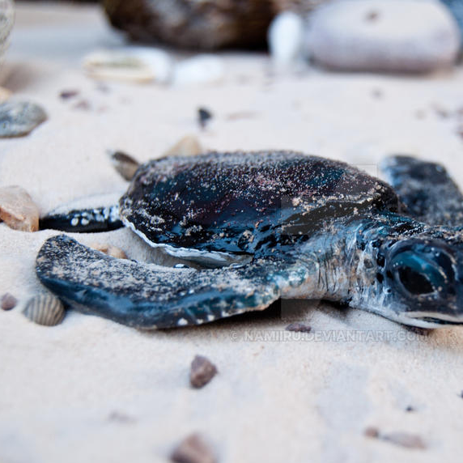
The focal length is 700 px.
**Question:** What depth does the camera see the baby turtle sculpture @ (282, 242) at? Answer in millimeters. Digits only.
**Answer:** 106

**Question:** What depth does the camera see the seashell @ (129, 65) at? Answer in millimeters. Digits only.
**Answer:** 207

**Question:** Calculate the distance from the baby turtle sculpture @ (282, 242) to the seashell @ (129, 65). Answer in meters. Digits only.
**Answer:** 0.126

